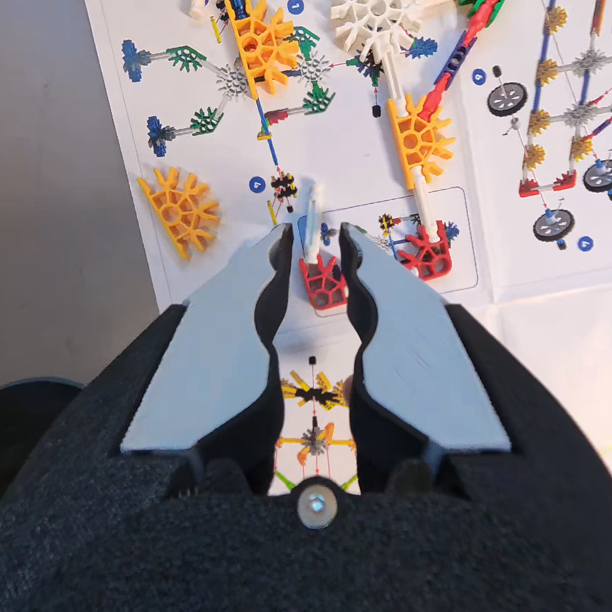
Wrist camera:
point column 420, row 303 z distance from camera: 0.095m
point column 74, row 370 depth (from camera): 0.169m
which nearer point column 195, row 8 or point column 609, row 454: point column 195, row 8
